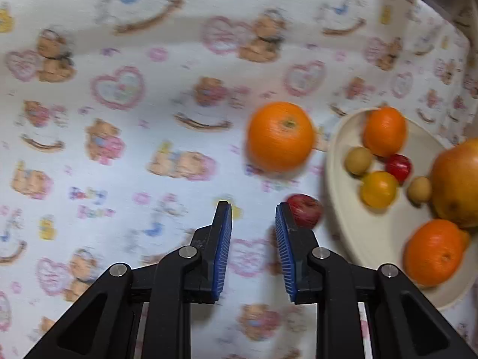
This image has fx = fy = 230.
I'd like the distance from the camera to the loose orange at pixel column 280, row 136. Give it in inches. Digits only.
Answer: 5.7
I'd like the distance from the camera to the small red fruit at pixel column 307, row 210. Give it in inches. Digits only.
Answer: 5.1
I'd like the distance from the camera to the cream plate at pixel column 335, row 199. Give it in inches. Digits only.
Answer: 5.2
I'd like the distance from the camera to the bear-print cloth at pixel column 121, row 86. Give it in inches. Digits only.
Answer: 4.9
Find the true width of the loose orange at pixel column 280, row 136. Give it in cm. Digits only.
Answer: 4.8
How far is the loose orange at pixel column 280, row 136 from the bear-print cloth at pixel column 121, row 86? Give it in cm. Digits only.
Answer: 10.6
